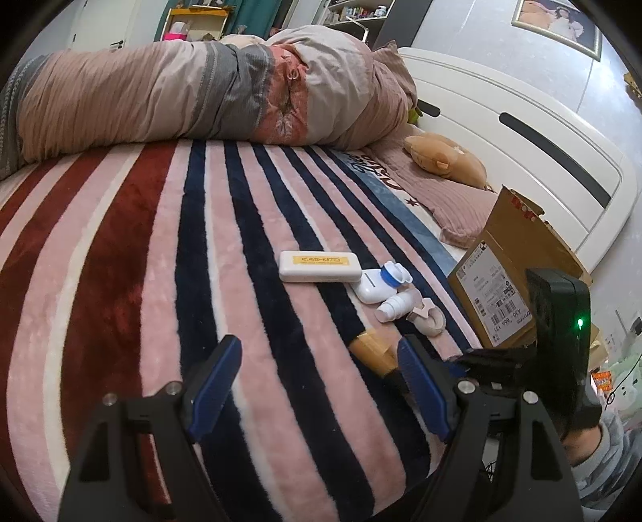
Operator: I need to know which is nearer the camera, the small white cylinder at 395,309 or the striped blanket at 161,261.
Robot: The striped blanket.
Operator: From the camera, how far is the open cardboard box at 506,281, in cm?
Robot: 24.4 cm.
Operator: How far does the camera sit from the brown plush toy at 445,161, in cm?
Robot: 51.1 cm.
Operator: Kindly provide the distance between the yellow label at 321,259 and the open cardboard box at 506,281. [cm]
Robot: 23.5 cm.
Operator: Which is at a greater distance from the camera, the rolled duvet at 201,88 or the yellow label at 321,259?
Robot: The rolled duvet.
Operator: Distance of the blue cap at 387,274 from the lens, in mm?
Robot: 266 mm.
